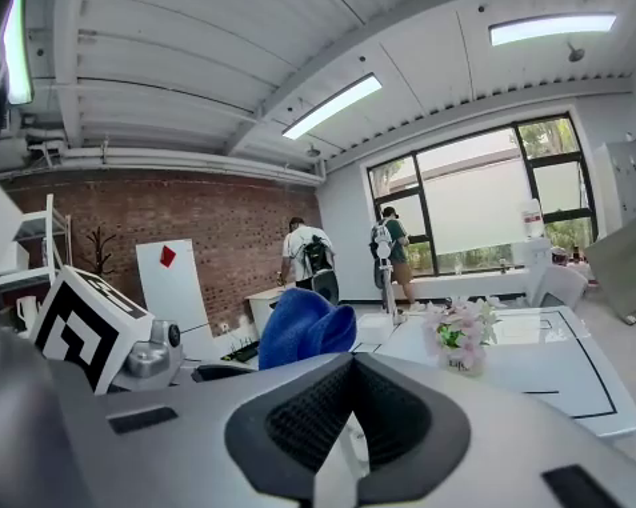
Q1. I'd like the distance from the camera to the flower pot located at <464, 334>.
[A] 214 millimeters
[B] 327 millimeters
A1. B

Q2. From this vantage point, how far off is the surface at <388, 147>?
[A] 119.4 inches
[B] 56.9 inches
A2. A

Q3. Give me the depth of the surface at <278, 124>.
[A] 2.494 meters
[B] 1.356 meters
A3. A

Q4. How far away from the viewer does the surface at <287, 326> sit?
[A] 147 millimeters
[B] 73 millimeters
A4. A

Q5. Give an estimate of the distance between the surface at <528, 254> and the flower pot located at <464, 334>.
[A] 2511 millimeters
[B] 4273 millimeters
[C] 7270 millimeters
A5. A

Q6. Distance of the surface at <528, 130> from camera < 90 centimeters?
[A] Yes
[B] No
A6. B

